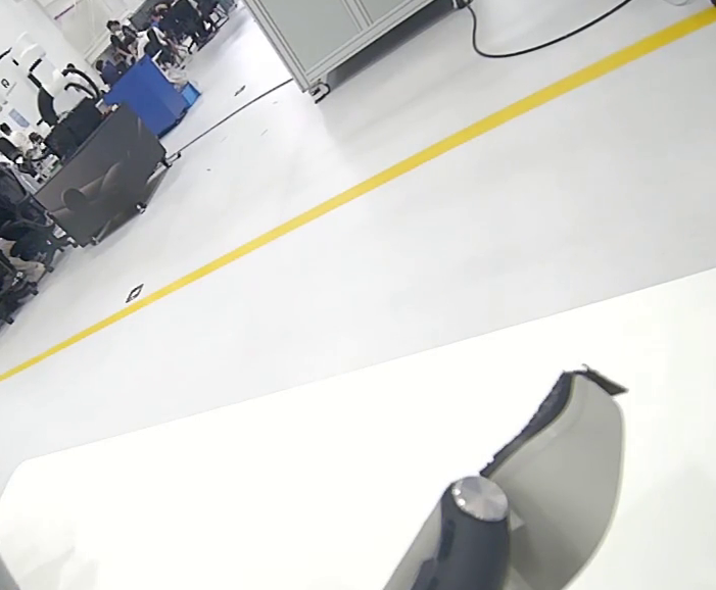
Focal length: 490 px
Of the spot at (270, 374) and the spot at (337, 194), the more distant from the viewpoint is the spot at (337, 194).
The distance separating the spot at (314, 166) and the spot at (394, 12) is roughly 0.98 m.
Between the spot at (713, 336) and the spot at (314, 166), the one more in the foreground is the spot at (713, 336).
The camera's distance to the spot at (59, 206) comes out to 2.81 m.
